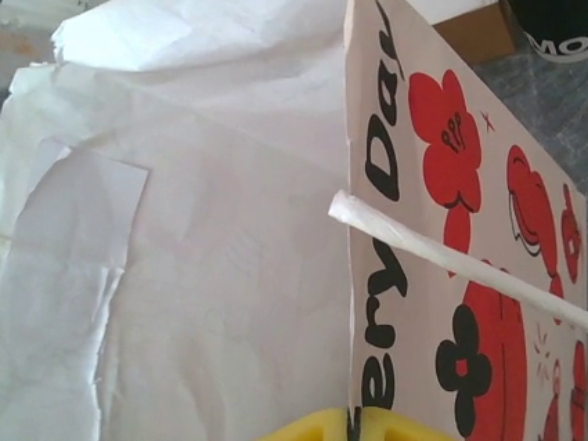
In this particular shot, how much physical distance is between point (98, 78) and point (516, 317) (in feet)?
0.493

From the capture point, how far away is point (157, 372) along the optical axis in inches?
8.44

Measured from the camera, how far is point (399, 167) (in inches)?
4.17

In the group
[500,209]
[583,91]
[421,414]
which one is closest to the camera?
[421,414]

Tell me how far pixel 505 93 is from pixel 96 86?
1.021 ft

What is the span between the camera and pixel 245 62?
0.536ft

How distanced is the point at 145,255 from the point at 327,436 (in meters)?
0.150

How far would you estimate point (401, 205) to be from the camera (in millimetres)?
105

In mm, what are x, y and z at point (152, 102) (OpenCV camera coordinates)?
(-48, -40, 192)

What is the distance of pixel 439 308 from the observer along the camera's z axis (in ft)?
0.377

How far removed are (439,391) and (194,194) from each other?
13.7cm

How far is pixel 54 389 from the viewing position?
0.192 metres

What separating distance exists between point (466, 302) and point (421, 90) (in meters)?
0.051

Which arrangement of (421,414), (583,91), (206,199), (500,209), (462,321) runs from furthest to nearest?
(583,91) > (206,199) > (500,209) > (462,321) > (421,414)

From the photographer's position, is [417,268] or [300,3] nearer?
[417,268]

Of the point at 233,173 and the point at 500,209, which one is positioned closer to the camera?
the point at 500,209

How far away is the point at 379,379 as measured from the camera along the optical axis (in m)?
0.093

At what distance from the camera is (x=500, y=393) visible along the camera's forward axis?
0.458ft

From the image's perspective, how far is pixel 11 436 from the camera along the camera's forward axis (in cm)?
18.3

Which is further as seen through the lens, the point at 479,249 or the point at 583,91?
the point at 583,91

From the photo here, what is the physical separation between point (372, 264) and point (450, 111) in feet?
0.190

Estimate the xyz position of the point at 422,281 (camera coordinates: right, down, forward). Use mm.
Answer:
(26, 13, 109)

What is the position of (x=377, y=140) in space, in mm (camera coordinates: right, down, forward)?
(16, -15, 101)
